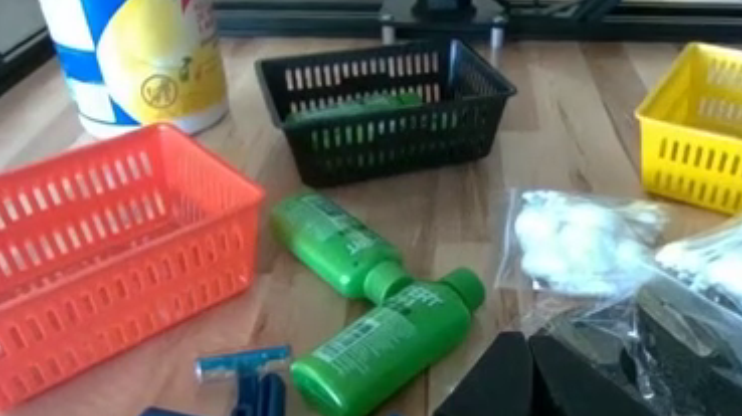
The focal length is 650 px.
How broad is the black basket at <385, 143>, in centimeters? 14.9cm.
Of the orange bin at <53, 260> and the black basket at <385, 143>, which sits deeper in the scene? The black basket.
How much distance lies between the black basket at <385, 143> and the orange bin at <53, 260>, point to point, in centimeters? 20.2cm.
